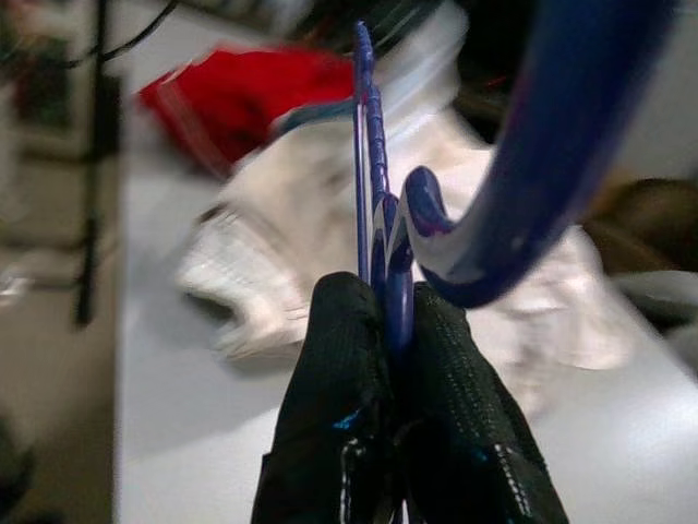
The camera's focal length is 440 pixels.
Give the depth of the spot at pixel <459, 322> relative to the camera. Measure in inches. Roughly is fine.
About 3 in.

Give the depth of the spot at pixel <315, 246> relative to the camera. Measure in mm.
About 343 mm.

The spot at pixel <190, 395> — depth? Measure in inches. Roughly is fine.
About 11 in.

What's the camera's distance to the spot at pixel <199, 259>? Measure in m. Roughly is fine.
About 0.29 m.

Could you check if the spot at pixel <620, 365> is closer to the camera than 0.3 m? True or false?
False.

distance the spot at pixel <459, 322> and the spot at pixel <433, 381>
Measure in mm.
About 14 mm.

